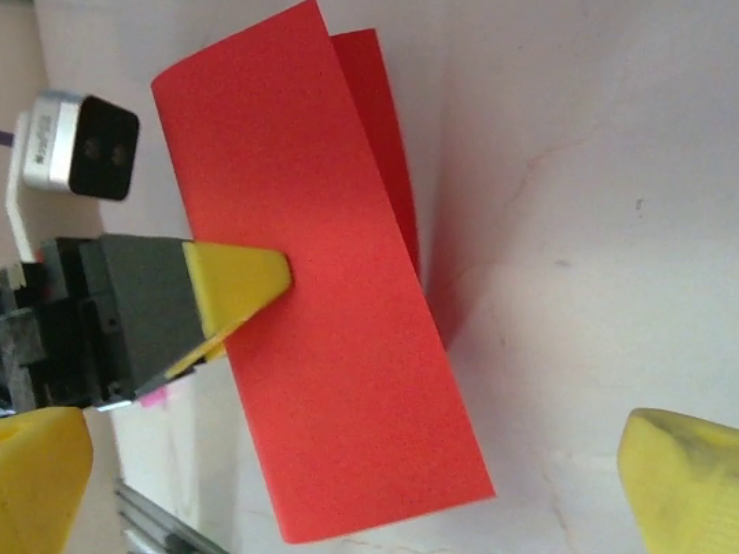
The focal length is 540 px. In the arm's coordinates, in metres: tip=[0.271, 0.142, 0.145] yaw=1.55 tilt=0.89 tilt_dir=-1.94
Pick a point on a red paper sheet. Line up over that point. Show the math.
Red paper sheet: at (360, 428)
Where the gripper would land: (658, 294)
Offset right in the picture ≈ -0.070 m
Offset up in the picture ≈ -0.054 m
Picture right, in the arm's axes = (cos(yaw), sin(yaw)) = (cos(1.55), sin(1.55)) = (0.021, 1.000)
Picture up, in the arm's axes = (-sin(yaw), cos(yaw)) = (-1.000, 0.021)
Move = offset right × picture right + offset up × picture up = -0.070 × (0.021, 1.000) + (-0.054) × (-1.000, 0.021) = (0.053, -0.071) m
Target = tip + move = (0.271, 0.142) + (0.053, -0.071) = (0.324, 0.071) m
Distance to move = √(0.053² + (-0.071)²) = 0.089 m
Already lined up (within 0.02 m)? 0.089 ≥ 0.02, so no
